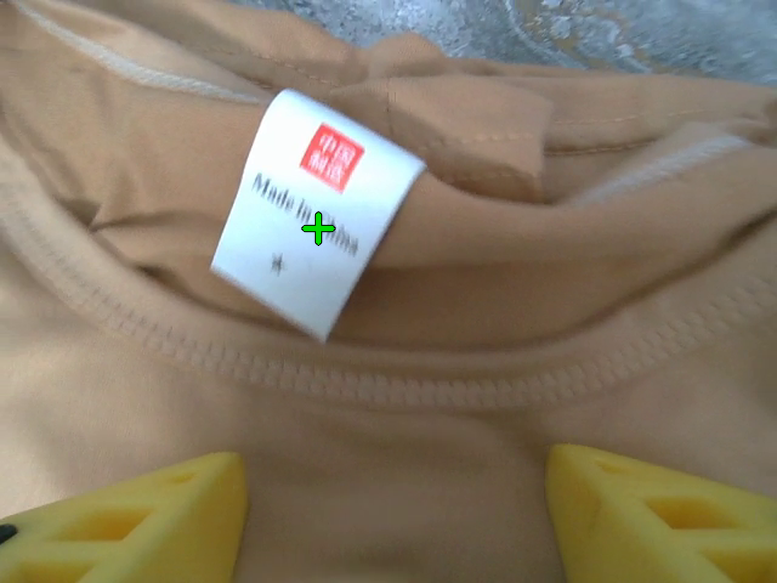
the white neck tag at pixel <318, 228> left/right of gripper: Left
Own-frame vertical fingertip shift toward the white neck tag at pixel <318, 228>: Up
